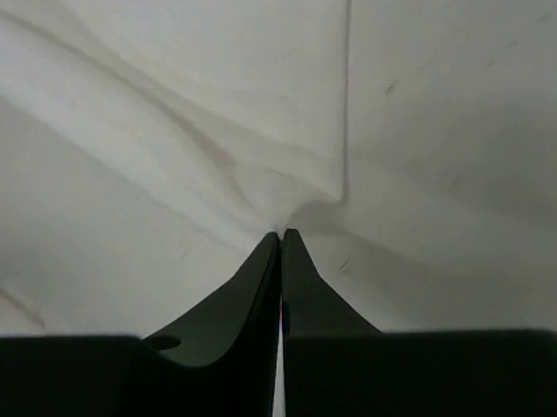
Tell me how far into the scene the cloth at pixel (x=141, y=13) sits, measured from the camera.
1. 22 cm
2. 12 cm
1
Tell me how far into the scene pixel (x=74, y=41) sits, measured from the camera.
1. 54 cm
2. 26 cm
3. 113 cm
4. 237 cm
2
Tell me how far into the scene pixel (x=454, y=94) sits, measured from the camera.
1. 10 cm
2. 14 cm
2
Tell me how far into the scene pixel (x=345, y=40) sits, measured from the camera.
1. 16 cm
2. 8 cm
1
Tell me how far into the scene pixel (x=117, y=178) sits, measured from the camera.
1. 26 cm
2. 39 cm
1
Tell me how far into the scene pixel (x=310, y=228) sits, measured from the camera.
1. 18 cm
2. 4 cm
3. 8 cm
1
